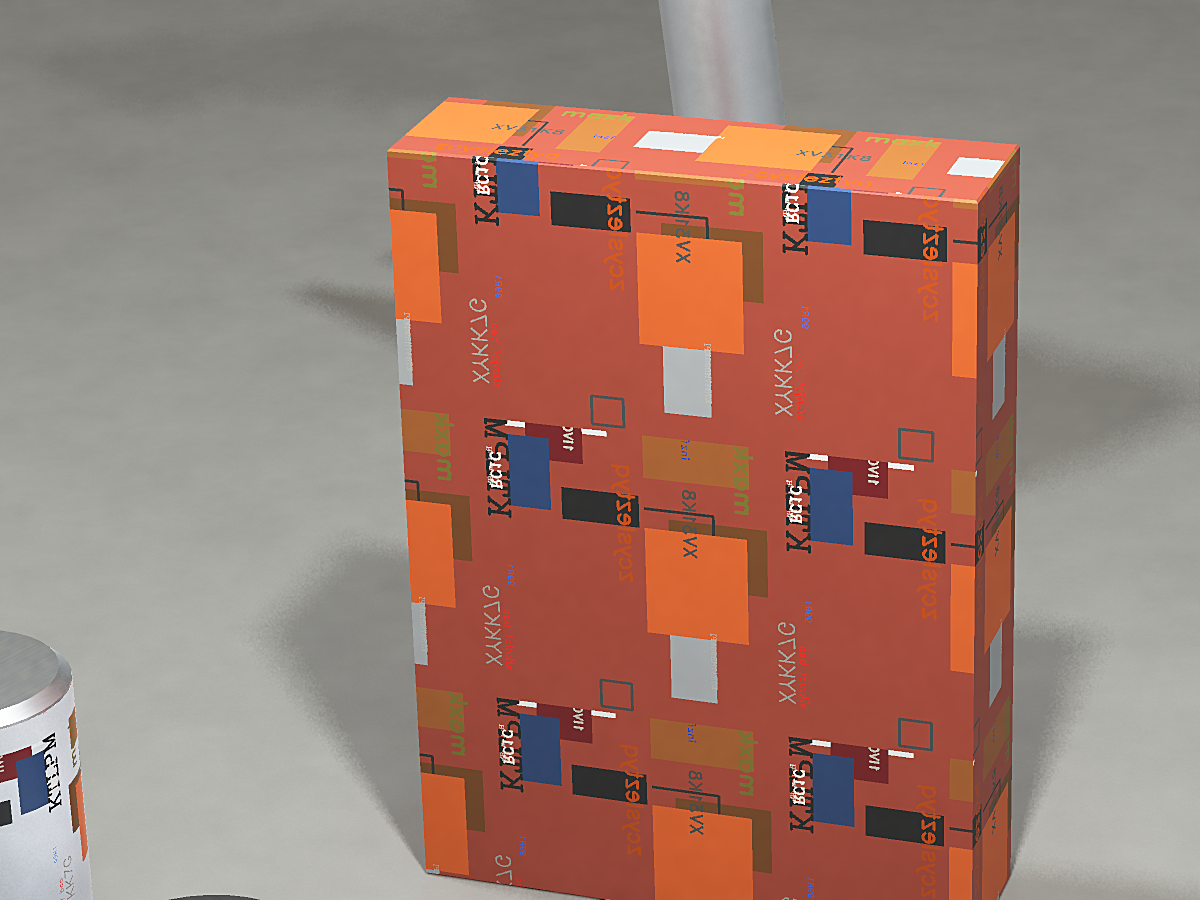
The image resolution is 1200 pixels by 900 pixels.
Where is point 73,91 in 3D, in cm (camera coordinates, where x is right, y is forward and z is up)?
(-29.9, 225.8, 20.3)

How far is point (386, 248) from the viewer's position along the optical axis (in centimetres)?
201.3

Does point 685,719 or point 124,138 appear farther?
point 124,138

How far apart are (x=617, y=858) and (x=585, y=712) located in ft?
0.188

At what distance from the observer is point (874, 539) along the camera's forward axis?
1.317 meters

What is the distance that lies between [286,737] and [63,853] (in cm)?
19.2

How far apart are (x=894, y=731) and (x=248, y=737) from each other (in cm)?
30.1

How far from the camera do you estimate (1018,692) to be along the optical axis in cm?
154.7

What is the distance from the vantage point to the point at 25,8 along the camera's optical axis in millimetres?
2407

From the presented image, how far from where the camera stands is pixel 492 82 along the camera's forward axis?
2251mm

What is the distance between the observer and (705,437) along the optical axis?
132.3 centimetres

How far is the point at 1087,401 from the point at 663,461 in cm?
51.6

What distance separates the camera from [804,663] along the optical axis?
1.344 metres

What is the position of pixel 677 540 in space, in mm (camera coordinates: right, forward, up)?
(26, 1342, -30)

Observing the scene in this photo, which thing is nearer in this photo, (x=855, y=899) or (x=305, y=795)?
(x=855, y=899)

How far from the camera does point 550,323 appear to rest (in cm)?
132.5

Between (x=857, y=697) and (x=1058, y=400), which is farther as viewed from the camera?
(x=1058, y=400)

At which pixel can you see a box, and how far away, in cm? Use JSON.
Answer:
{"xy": [709, 502], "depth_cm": 133.2}
